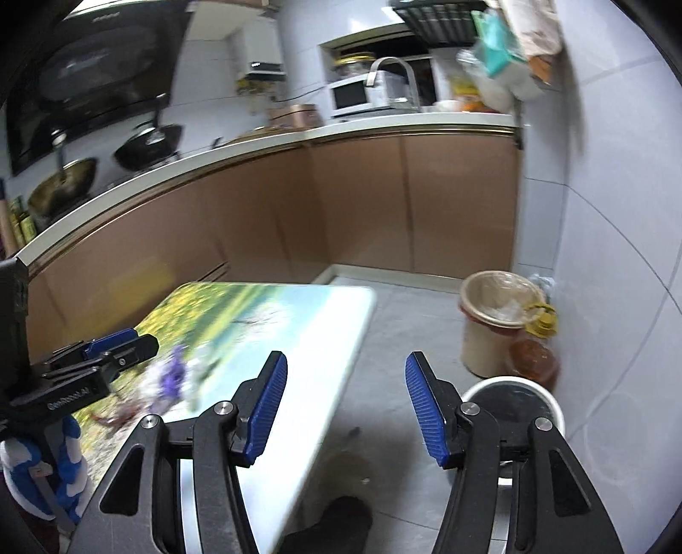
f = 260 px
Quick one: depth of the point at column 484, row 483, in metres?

~0.045 m

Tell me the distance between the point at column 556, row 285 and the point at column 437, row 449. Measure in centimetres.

~86.9 cm

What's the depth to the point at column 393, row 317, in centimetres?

~111.6 cm

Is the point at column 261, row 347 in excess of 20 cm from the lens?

Yep

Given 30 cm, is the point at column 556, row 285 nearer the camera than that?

Nope

